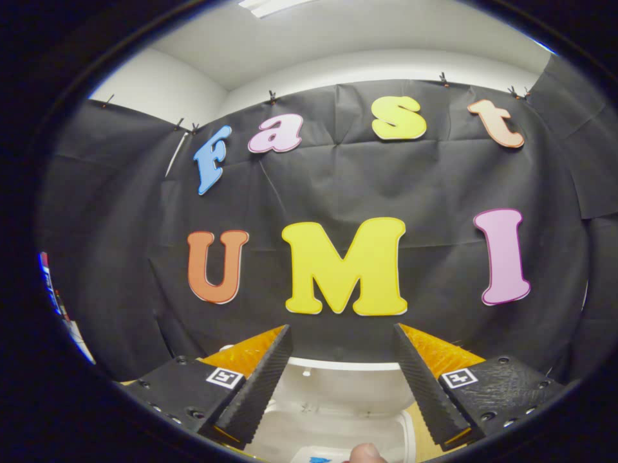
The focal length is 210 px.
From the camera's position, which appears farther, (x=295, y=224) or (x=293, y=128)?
(x=293, y=128)

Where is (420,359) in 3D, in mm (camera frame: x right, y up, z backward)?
(58, -81, -80)

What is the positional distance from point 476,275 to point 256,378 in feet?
1.813

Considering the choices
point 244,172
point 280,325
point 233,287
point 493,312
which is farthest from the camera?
point 244,172

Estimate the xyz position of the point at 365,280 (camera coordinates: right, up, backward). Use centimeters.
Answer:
(14.8, -14.8, -52.0)

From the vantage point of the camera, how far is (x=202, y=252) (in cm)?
72.5

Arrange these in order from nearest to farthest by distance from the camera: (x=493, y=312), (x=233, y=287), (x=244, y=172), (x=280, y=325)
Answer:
(x=493, y=312)
(x=280, y=325)
(x=233, y=287)
(x=244, y=172)

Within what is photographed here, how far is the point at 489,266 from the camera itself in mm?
369

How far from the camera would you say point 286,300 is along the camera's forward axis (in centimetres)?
59.6

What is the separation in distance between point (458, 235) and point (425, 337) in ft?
1.513

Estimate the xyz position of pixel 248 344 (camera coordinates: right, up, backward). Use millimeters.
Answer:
(-46, -86, -116)

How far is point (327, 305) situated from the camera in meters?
0.550

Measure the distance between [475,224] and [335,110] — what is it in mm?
662

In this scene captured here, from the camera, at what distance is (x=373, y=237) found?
1.744 ft

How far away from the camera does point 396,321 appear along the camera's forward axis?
46.2 centimetres

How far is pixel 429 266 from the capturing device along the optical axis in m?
0.455

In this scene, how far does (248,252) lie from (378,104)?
757 mm

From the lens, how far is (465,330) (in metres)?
0.363

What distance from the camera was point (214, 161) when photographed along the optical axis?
817 mm

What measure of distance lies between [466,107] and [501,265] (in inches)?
25.28

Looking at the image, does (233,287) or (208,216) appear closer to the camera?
(233,287)

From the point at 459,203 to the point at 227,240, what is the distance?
760 mm

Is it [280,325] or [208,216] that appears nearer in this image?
[280,325]
